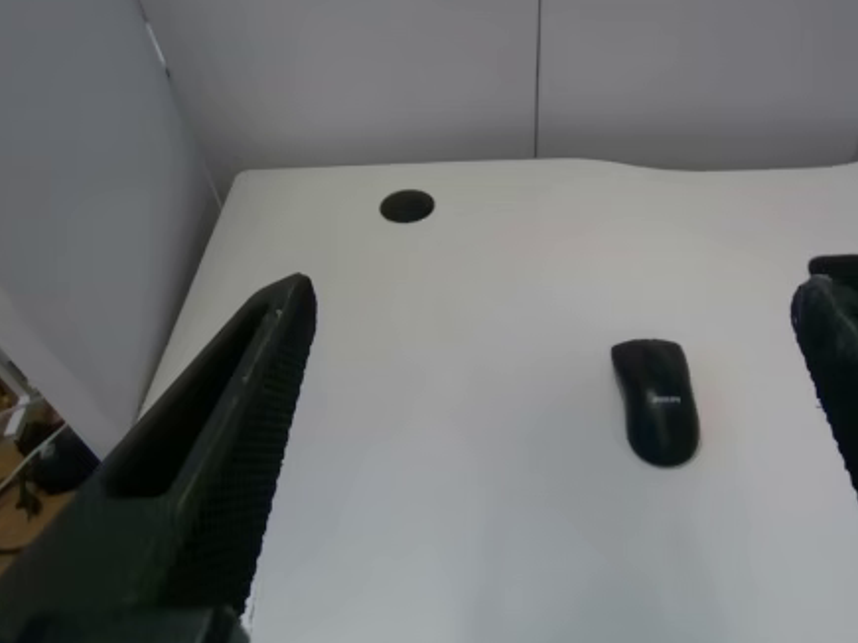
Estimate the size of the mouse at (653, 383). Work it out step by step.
Physical span ≈ 10.2 cm
Edges: (645, 339), (670, 465)
Span in the image = √((670 − 645)² + (465 − 339)²) = 128 px
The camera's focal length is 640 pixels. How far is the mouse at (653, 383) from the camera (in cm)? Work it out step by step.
Distance = focal length × physical span / span in the image = 640 × 10.2 / 128 = 51.0 cm
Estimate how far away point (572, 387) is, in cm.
52.2
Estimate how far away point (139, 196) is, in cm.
56.5
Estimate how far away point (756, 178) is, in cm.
71.6
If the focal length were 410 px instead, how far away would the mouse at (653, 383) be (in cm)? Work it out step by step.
Distance = focal length × physical span / span in the image = 410 × 10.2 / 128 = 32.7 cm
